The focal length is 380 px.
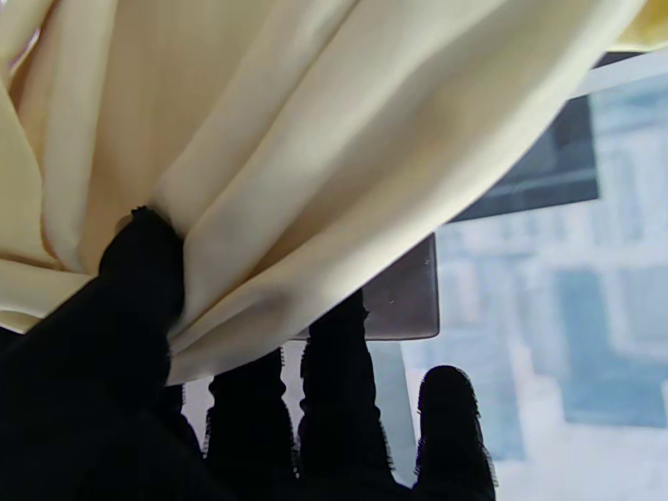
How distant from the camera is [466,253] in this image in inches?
22.53

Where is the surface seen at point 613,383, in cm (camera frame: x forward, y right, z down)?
(52.4, 34.6, 16.7)

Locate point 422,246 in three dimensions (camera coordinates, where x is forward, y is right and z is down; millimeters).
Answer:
(591, 129, -5)

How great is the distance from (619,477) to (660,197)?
0.353 m

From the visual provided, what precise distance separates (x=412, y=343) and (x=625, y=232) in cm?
30.2

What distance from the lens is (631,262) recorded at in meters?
0.502

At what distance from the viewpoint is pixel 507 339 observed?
0.567 meters

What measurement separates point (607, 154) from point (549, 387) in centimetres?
30.6

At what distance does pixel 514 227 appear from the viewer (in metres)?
0.545

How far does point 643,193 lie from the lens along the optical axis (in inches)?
19.26

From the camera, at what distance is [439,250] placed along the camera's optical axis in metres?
0.588

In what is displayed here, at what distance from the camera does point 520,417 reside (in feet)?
1.875

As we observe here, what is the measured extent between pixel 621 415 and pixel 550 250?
8.76 inches

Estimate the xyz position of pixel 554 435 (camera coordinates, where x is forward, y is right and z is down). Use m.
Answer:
(0.556, 0.297, 0.253)

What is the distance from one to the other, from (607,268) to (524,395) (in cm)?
20.0

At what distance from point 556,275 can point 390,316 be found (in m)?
0.228

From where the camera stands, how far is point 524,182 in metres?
0.533

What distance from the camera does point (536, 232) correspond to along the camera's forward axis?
53.6cm
